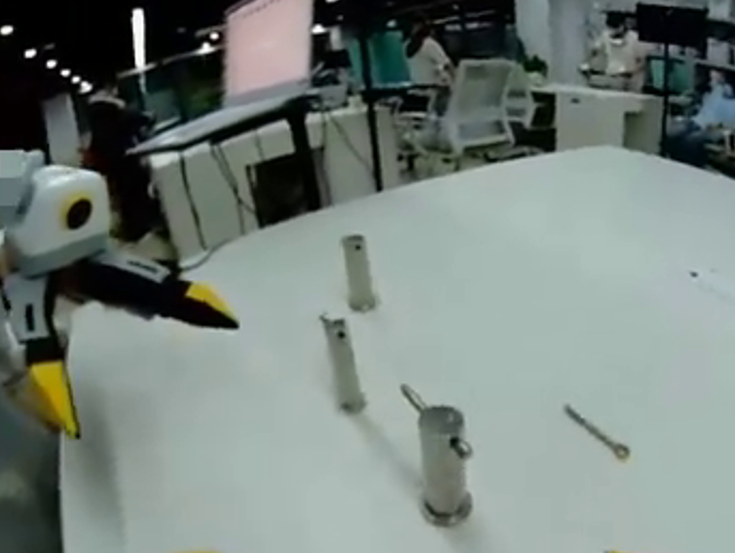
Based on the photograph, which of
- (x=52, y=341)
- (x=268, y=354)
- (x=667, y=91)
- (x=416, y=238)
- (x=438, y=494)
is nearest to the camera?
(x=438, y=494)

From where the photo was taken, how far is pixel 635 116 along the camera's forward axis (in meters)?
3.122

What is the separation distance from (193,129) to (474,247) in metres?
0.459

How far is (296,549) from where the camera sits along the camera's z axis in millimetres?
193

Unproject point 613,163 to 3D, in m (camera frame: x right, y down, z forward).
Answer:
(0.495, -0.252, 0.821)

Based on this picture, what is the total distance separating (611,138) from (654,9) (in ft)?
4.074

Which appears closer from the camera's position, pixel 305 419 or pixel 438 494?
pixel 438 494

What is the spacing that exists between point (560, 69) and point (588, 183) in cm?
560.5

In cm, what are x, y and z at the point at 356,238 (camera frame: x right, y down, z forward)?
(-0.9, -3.2, 38.1)

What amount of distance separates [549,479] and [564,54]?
20.362ft

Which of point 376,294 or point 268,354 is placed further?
point 376,294

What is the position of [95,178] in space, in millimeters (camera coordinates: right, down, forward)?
(-184, -74, 266)

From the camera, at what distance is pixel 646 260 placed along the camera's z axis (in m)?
0.424

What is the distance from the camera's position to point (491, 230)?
53.1cm

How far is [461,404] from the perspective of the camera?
27.3 centimetres

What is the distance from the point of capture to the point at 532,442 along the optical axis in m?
0.235

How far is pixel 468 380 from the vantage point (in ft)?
0.964

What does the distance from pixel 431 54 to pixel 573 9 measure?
242.1 centimetres

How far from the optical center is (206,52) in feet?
15.949

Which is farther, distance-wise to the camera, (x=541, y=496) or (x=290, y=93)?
(x=290, y=93)

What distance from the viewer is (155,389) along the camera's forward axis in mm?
337

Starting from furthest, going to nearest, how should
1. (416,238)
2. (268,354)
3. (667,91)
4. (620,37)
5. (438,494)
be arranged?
1. (620,37)
2. (667,91)
3. (416,238)
4. (268,354)
5. (438,494)

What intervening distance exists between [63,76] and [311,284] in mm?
5874
